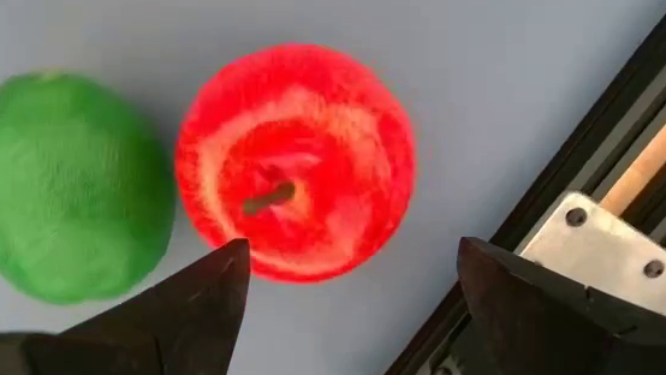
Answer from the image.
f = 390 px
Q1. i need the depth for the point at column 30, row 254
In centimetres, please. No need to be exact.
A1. 11 centimetres

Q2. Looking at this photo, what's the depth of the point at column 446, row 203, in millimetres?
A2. 190 millimetres

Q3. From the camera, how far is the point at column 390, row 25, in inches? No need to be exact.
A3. 6 inches

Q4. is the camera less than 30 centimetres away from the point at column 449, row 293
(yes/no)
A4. yes

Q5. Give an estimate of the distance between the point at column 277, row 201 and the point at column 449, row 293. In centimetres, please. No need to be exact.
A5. 13 centimetres

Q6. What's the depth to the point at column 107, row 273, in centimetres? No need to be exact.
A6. 12 centimetres

